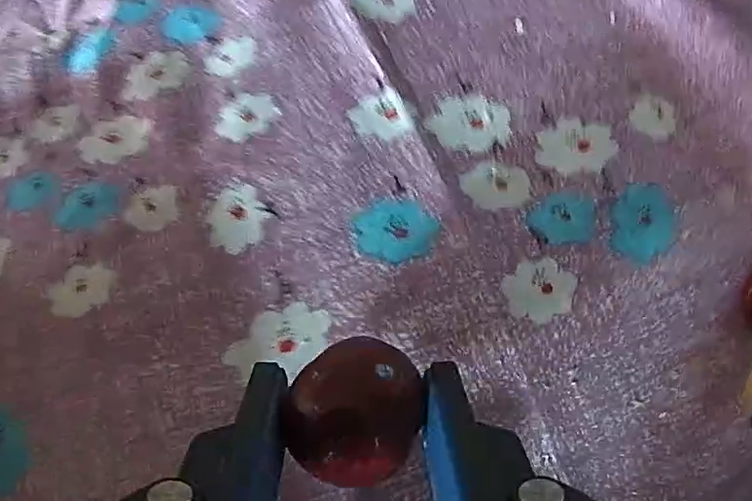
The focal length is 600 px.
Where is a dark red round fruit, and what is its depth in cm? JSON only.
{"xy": [352, 427], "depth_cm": 10.3}
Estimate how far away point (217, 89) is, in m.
0.20
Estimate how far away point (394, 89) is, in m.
0.19
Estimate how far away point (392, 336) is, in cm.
14.8
